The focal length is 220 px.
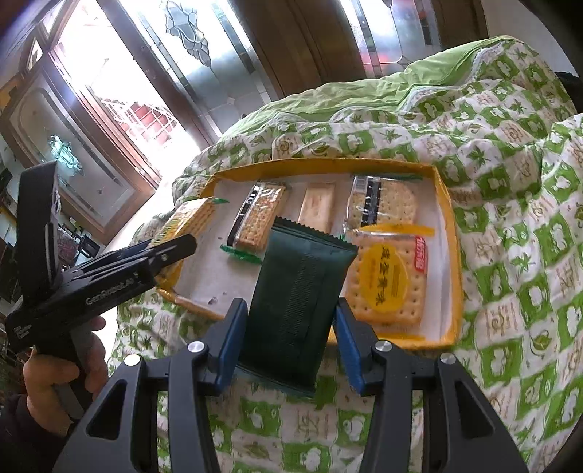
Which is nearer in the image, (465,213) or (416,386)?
(416,386)

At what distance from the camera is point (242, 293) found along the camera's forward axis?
23.4 cm

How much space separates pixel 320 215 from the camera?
0.779ft

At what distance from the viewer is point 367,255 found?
0.178 metres

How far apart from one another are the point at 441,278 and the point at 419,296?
0.040m

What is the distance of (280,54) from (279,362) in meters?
1.039

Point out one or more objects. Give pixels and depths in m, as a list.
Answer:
- green packet (299,291): 0.114 m

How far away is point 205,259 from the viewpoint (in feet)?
0.897

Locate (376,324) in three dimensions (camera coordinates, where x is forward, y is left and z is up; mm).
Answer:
(164, -71, -65)

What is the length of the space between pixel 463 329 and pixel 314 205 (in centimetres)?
19.8

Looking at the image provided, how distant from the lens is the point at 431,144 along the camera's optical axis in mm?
206

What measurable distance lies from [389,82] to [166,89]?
1181mm

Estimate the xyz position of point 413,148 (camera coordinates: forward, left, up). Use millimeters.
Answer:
(216, -145, 114)

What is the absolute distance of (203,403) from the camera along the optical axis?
5.4cm

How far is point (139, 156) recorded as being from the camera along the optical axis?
1.581m

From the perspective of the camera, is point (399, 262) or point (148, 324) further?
point (148, 324)

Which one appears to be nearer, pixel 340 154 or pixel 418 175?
pixel 418 175

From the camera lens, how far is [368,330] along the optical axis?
0.289 ft
